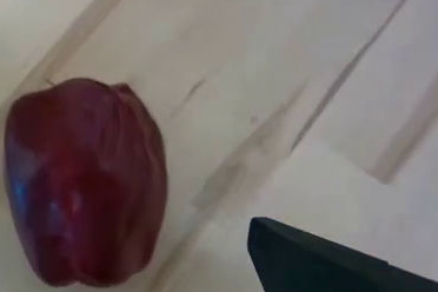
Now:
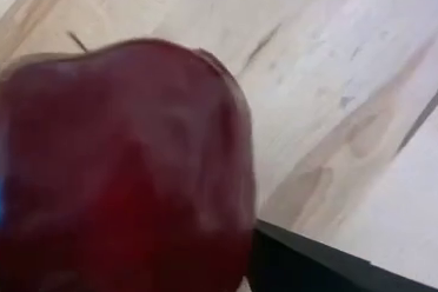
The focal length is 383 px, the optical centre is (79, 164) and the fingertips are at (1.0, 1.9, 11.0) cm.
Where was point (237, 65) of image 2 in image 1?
[181, 98]
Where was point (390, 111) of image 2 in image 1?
[283, 125]
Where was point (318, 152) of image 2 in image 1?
[237, 153]
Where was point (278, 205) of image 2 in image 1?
[211, 186]
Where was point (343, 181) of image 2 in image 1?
[254, 171]
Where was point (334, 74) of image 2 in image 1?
[246, 103]
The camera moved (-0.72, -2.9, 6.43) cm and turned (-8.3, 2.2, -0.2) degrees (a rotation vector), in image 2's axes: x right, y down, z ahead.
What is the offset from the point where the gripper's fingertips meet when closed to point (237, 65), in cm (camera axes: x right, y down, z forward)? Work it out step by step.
Same point in image 1: (181, 98)
Lens distortion: small
With the camera's turn undone = (181, 98) rotated by (8.3, -2.2, 0.2) degrees = (169, 40)
Shift in x = 169 - 237 = -68 px
Pixels from centre = 169 - 79 = 90 px
Depth = (focal length * move right - pixels from centre * move ahead) / shift = (383 * (-0.72) - 90 * 6.43) / (-68) = (-275.76 - 578.7) / (-68) = -854.46 / (-68) = 12.6 cm
Right of the camera = (x - centre x) * depth / focal length = (237 - 79) * 12.6 / 383 = 5.2 cm
Down from the camera = (y - centre y) * depth / focal length = (65 - 164) * 12.6 / 383 = -3.3 cm
From the fingertips = (right, down, depth) - fingertips = (5.2, -3.3, 12.6) - (1.0, 1.9, 11.0) = (4.2, -5.2, 1.6) cm
If I closed now, would that point be between the fingertips? no
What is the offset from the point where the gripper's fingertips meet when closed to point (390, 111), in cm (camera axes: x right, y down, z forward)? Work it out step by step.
Same point in image 1: (283, 125)
Lens distortion: small
With the camera's turn undone = (283, 125) rotated by (8.3, -2.2, 0.2) degrees = (270, 70)
Shift in x = 270 - 390 = -120 px
Pixels from centre = 270 - 79 = 191 px
Depth = (focal length * move right - pixels from centre * move ahead) / shift = (383 * (-0.72) - 191 * 6.43) / (-120) = (-275.76 - 1228.13) / (-120) = -1503.89 / (-120) = 12.5 cm
Right of the camera ~ 10.3 cm
Down from the camera ~ -1.8 cm
From the fingertips = (right, down, depth) - fingertips = (10.3, -1.8, 12.5) - (1.0, 1.9, 11.0) = (9.3, -3.7, 1.5) cm
If I closed now, would that point be between the fingertips? no
